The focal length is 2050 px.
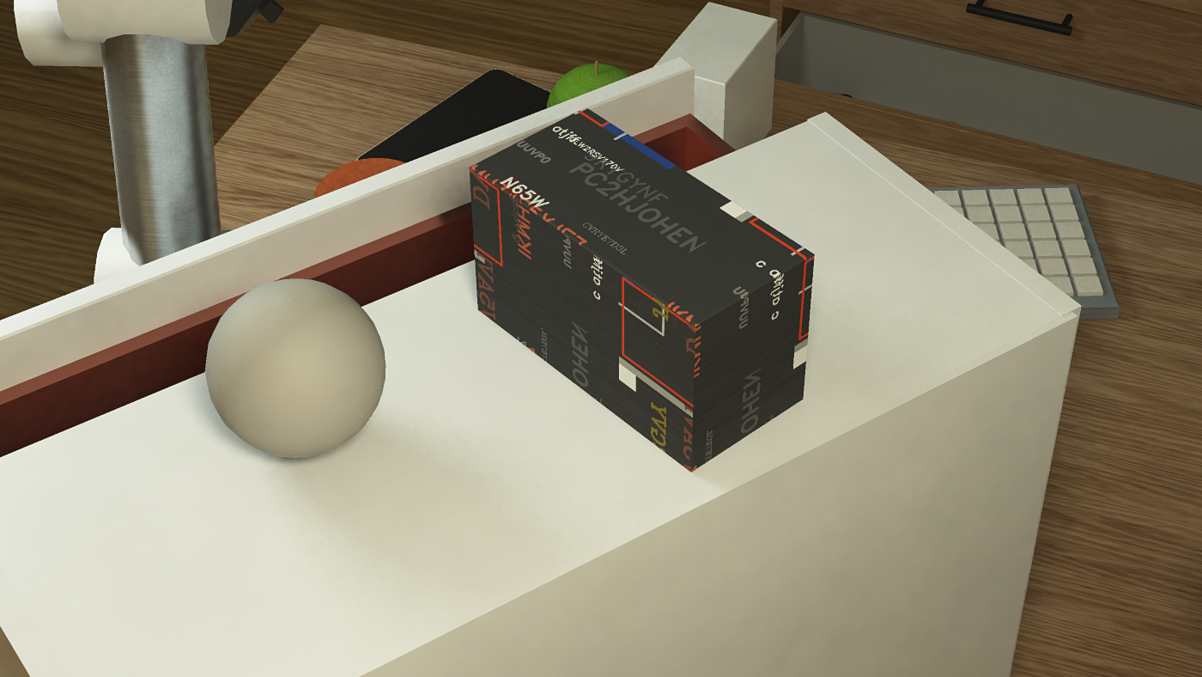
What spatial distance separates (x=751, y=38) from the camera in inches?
55.31

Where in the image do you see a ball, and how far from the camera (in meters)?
(295, 368), 0.733 meters

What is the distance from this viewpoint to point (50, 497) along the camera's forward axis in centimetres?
76.3

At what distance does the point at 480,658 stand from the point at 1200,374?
2.293ft

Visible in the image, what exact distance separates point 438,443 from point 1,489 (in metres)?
0.164

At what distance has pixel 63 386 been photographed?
2.864ft

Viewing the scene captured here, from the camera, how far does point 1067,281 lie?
132.7cm

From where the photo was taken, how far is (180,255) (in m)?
0.890

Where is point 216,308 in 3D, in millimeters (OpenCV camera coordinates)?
(-170, -13, 905)

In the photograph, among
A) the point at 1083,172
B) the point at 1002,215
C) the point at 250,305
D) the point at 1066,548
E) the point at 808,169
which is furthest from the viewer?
the point at 1083,172

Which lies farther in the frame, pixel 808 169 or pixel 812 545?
pixel 808 169

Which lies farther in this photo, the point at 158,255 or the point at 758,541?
the point at 158,255

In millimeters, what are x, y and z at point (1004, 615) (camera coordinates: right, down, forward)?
(187, 128, 949)

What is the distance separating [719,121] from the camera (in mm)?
1384

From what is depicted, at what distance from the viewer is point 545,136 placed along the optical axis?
80.7 centimetres

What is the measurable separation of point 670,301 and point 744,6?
84.29 inches

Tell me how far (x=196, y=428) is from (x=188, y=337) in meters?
0.116

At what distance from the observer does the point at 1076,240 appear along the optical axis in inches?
53.49
